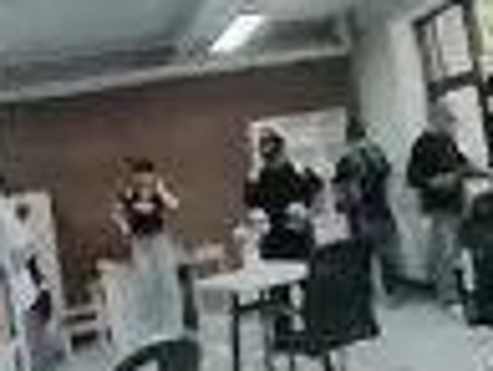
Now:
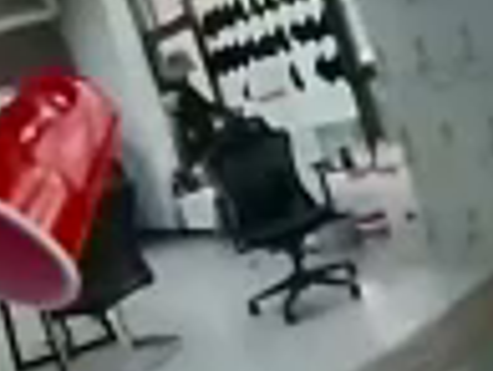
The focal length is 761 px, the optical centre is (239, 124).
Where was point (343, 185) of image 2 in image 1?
out of view
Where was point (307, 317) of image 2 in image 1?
out of view
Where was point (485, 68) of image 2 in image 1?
out of view
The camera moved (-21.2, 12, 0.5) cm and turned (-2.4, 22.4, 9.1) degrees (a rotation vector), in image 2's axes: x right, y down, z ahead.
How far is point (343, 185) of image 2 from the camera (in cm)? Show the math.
In image 1: out of view, so can't triangulate
Depth ≈ 498.3 cm
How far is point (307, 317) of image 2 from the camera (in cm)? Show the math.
In image 1: out of view, so can't triangulate
Depth ≈ 382.0 cm
